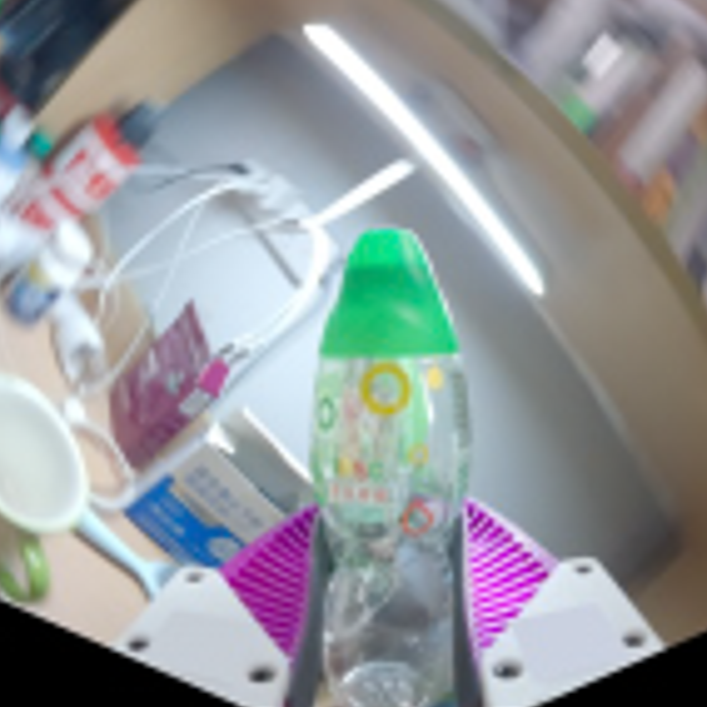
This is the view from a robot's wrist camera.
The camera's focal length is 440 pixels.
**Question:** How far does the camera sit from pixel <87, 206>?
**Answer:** 0.448 metres

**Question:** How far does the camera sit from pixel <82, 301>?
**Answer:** 0.462 metres

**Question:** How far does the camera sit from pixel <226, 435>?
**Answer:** 0.359 metres

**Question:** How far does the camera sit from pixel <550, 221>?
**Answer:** 0.297 metres

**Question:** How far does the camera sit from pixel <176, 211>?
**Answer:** 0.613 metres

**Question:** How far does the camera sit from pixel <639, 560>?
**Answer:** 0.550 metres

